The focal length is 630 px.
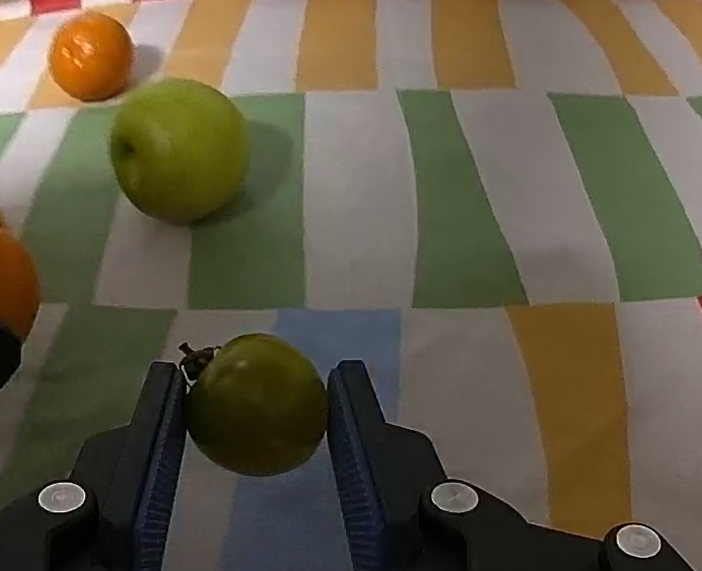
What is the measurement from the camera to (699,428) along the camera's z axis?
0.528 feet

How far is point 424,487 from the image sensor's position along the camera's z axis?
8.8 cm

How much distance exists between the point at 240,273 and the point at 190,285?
17mm

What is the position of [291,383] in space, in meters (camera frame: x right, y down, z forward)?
(-0.011, 0.019, 0.117)

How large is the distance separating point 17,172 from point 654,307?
0.252m

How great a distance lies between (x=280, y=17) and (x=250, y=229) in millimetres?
156

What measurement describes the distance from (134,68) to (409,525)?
10.71 inches

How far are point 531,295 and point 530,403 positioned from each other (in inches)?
1.50

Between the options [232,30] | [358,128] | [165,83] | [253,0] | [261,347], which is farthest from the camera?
[253,0]

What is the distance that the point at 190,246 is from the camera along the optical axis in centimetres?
20.8

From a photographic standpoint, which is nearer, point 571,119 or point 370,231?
point 370,231

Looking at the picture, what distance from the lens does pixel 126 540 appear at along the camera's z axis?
0.074 metres

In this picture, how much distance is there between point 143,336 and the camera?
0.185 meters

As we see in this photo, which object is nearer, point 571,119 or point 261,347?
point 261,347

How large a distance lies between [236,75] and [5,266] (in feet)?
0.562

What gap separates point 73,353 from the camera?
7.08 inches

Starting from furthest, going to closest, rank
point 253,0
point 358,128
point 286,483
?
point 253,0, point 358,128, point 286,483

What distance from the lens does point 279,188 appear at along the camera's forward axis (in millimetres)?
225

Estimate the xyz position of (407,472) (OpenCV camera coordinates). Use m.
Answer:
(0.009, 0.028, 0.091)

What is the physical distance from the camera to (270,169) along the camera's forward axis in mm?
232

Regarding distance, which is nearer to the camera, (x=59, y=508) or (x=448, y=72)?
(x=59, y=508)

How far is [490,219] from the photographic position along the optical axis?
21.4 cm

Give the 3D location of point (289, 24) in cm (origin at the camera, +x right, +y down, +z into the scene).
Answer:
(-3.0, -13.5, 30.4)
